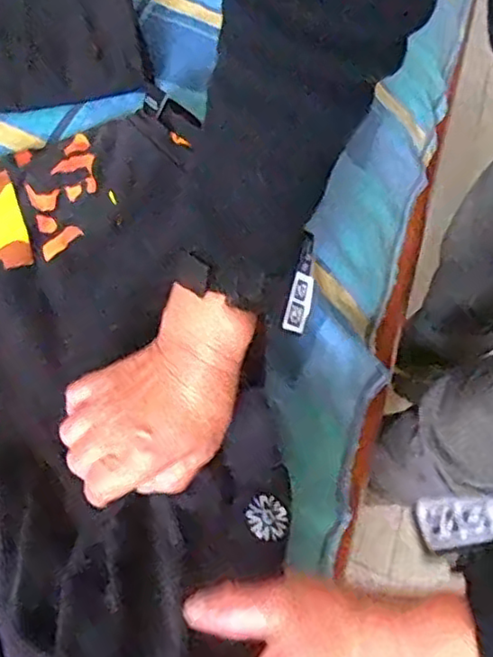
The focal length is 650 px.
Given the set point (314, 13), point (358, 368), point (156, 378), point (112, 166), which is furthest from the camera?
point (358, 368)

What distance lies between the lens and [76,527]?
0.422 meters

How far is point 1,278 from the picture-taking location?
0.499 meters

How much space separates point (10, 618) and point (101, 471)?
9.8cm

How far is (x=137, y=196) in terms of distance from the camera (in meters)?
0.534

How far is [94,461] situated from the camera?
16.05 inches

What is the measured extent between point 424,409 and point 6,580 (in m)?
0.465

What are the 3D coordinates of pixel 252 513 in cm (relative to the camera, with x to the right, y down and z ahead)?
(0.1, 12.0, 46.5)

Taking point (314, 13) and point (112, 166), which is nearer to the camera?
point (314, 13)

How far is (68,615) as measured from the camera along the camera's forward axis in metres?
0.403

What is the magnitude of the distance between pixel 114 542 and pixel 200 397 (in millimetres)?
112

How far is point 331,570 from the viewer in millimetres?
564

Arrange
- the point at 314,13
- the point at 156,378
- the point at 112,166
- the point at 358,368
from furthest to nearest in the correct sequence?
the point at 358,368
the point at 112,166
the point at 156,378
the point at 314,13

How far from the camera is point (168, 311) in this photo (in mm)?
414

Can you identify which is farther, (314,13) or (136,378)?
(136,378)

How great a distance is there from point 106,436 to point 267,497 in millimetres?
129

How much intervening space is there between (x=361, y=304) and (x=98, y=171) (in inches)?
10.87

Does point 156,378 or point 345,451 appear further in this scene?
point 345,451

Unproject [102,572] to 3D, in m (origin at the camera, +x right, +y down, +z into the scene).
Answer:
(-0.091, 0.147, 0.417)

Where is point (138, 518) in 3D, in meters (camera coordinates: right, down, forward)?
(-0.071, 0.119, 0.431)

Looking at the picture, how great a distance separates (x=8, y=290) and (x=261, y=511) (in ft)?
0.818

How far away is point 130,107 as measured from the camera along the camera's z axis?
0.592 meters

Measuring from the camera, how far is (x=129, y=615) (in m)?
0.410
